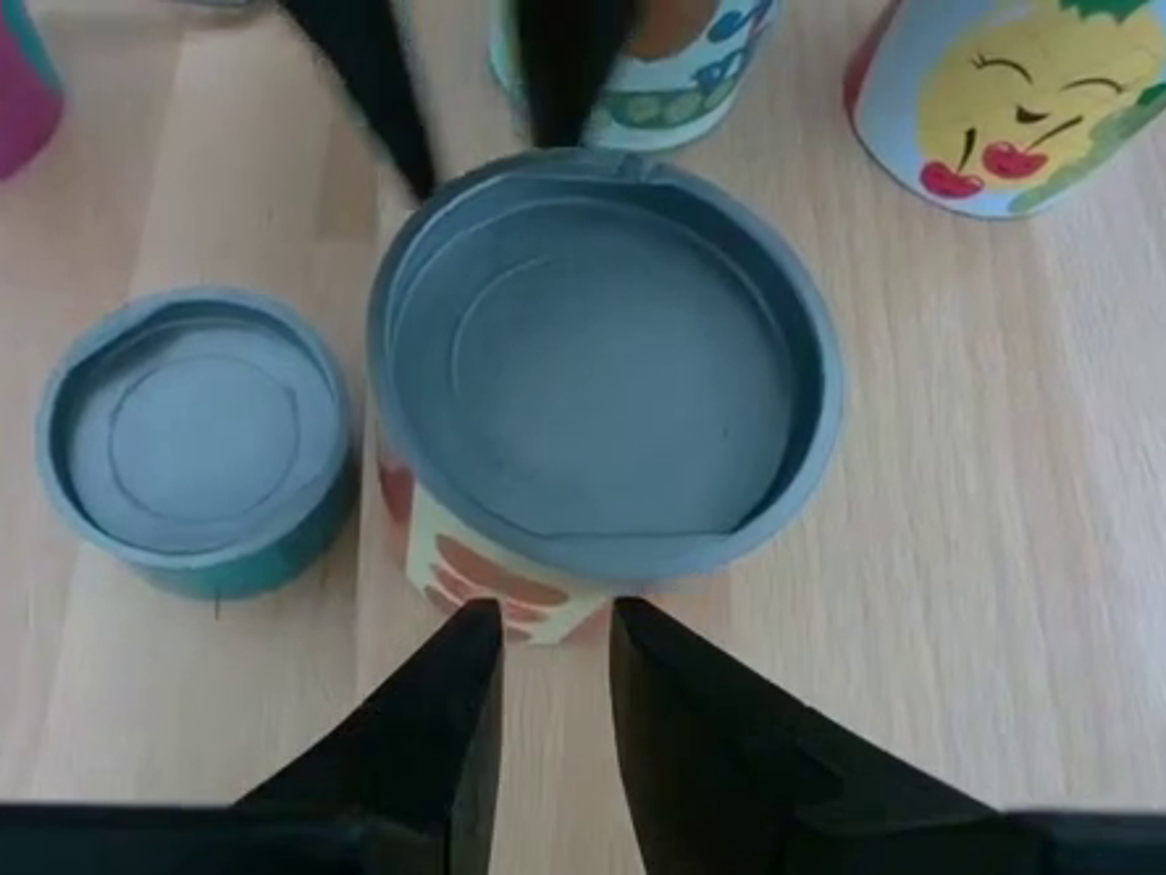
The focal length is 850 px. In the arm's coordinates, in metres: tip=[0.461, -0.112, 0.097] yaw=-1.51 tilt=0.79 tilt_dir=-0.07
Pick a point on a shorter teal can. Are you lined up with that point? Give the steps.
Shorter teal can: at (193, 411)
Where the gripper would land if lowered straight down: (467, 737)
Gap right in the picture ≈ -0.064 m
Gap up in the picture ≈ 0.065 m
Picture right, in the arm's axes = (cos(yaw), sin(yaw)) = (cos(-1.51), sin(-1.51)) = (0.061, -0.998)
Picture up, in the arm's axes = (-sin(yaw), cos(yaw)) = (0.998, 0.061)
Move = gap right · picture right + gap up · picture up = -0.064 · (0.061, -0.998) + 0.065 · (0.998, 0.061) = (0.061, 0.068) m
New position = tip + move = (0.461, -0.112) + (0.061, 0.068) = (0.522, -0.044) m
Length of the move = √(0.061² + 0.068²) = 0.091 m
Lined up (within 0.02 m)? 0.091 ≥ 0.02, so no
